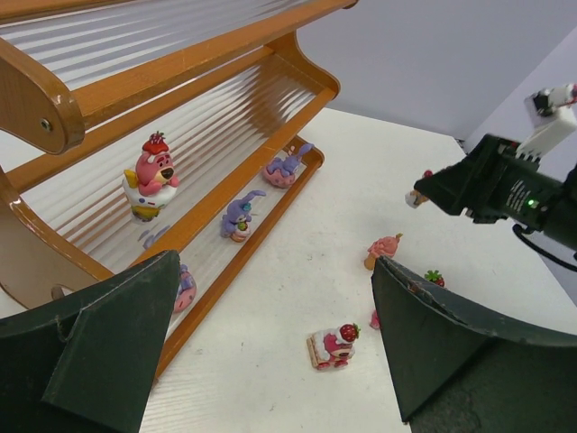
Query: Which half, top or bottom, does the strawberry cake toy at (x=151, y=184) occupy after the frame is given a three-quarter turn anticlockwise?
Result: Top
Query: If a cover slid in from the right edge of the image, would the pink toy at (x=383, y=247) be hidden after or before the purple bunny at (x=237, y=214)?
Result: Before
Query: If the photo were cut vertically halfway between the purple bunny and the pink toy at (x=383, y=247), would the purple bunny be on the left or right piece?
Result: Left
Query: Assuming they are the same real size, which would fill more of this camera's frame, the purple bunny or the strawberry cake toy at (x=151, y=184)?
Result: The strawberry cake toy
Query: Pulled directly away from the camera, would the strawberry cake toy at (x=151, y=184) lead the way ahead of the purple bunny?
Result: No
